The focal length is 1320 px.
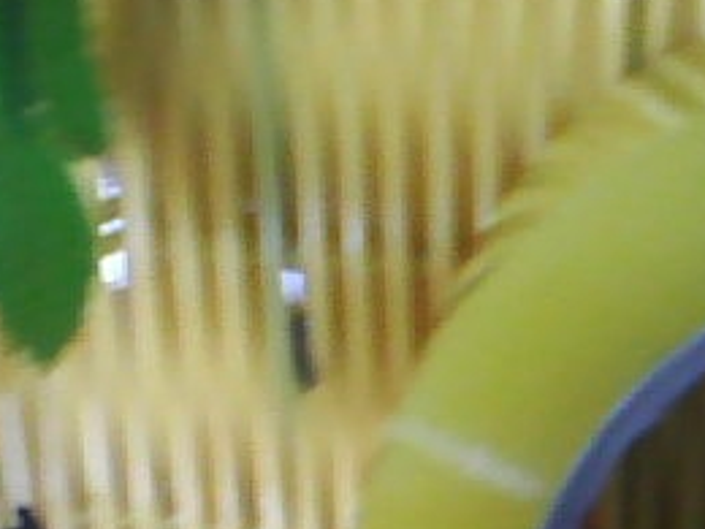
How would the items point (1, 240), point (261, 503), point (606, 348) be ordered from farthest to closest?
1. point (261, 503)
2. point (1, 240)
3. point (606, 348)

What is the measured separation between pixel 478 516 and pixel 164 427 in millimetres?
72

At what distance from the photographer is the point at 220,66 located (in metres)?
0.17

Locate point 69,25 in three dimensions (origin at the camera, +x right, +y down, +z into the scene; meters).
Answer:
(-0.034, -0.029, 0.162)

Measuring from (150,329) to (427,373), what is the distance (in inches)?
2.61

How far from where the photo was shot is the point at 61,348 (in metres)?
0.17

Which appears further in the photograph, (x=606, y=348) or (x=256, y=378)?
(x=256, y=378)

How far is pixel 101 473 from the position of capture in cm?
18.2

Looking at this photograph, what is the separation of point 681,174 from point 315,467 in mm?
83

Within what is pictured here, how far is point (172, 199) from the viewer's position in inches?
6.75

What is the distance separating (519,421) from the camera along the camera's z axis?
115 mm

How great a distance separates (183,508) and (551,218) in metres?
0.09

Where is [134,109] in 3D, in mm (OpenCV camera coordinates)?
(-28, -20, 169)

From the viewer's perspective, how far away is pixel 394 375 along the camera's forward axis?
171 mm

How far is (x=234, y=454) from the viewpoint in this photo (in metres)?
0.18

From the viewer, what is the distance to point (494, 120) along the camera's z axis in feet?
0.53

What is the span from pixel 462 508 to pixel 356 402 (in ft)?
0.18

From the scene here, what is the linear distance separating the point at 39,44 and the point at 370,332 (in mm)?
54

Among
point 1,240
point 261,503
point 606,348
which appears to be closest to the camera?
point 606,348

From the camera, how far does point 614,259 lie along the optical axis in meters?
0.11

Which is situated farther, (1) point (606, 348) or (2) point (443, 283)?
(2) point (443, 283)

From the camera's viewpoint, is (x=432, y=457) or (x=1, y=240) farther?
(x=1, y=240)

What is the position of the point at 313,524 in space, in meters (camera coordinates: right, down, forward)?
(-0.005, 0.035, 0.178)
